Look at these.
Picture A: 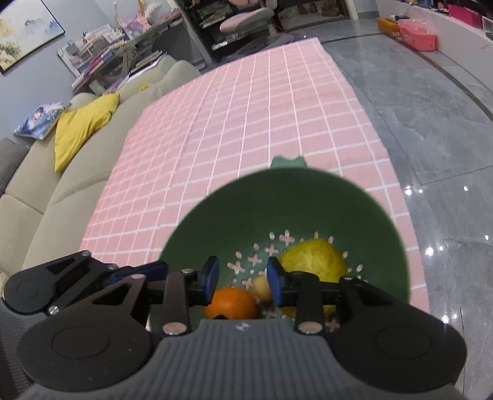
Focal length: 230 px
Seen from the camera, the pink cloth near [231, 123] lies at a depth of 17 inches.
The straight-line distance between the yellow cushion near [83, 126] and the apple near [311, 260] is 50 inches.
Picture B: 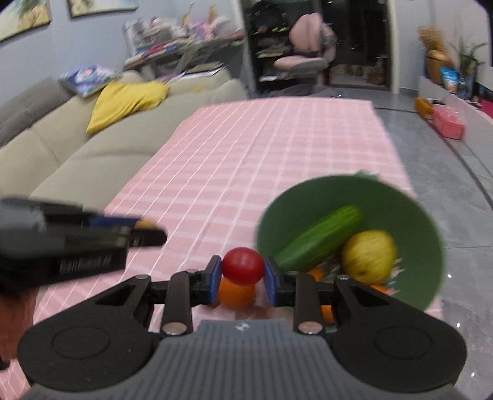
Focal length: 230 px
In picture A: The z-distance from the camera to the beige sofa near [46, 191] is 35 inches.
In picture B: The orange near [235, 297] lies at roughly 9 inches from the camera.
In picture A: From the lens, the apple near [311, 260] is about 6 inches away.
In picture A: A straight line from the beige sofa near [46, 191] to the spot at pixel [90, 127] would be 17 inches long.
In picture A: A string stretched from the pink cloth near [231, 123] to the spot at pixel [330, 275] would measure 14 inches.
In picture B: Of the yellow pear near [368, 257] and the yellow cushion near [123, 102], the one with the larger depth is the yellow cushion.
